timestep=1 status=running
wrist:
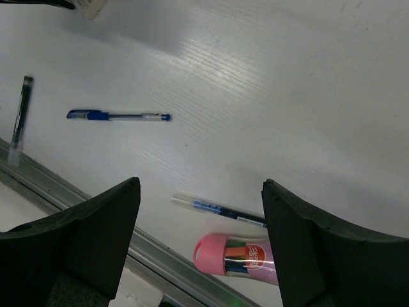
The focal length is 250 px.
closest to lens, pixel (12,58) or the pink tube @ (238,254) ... pink tube @ (238,254)
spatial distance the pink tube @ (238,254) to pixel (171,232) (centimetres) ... 9.9
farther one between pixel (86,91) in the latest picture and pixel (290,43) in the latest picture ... pixel (86,91) in the latest picture
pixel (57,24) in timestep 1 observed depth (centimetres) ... 32.0
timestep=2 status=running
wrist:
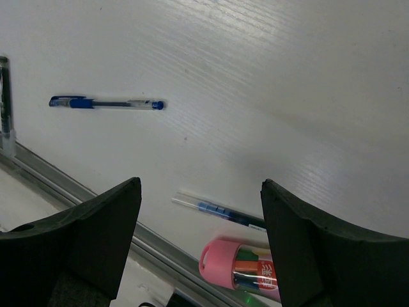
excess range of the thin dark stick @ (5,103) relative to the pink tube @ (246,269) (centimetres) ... 9.5
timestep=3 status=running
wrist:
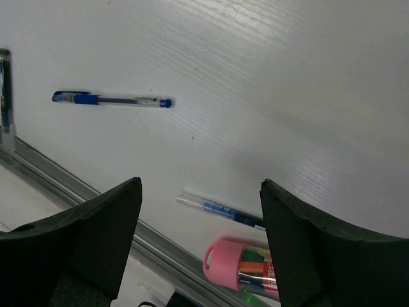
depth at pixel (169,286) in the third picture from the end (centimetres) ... 34.1
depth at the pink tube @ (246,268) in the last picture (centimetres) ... 22.7
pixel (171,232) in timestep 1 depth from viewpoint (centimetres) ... 32.3
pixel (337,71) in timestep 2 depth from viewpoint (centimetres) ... 17.3
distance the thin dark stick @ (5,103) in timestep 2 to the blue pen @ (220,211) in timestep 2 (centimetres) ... 31.0
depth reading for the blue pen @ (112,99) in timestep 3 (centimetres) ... 25.3
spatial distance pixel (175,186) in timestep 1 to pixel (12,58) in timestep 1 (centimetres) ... 29.7
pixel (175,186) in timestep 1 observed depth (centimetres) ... 31.0
